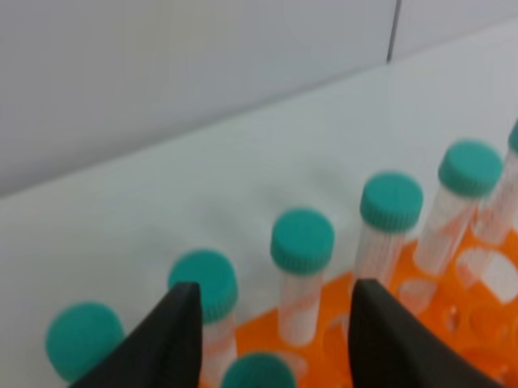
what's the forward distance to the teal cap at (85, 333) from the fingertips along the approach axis about 1.4 centimeters
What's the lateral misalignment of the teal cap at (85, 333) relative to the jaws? 5.5 centimeters to the left
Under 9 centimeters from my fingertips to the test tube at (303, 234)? yes
